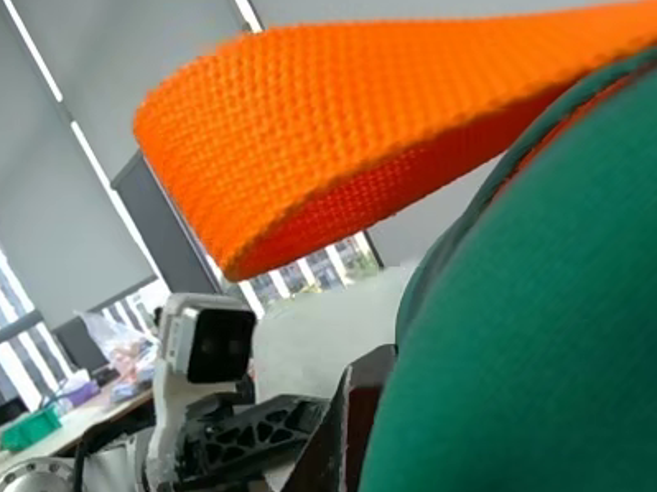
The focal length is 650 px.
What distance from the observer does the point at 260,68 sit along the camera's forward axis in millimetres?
70

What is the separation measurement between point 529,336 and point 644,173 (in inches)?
0.55

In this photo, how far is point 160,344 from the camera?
318 mm

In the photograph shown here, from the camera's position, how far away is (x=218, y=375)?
301mm

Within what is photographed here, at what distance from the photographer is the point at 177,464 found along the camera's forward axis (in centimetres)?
28.3

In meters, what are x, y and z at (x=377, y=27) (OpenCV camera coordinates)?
(0.005, -0.023, 0.069)

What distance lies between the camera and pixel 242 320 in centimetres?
30.9

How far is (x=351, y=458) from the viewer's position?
0.064 m

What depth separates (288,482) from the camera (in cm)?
6.9

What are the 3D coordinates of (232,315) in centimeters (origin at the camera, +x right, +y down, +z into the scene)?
(-4.4, 3.3, 30.6)

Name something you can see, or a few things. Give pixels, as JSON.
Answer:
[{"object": "orange strap", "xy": [424, 111]}]

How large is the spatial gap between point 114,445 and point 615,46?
334mm

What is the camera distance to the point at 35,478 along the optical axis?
0.338 meters
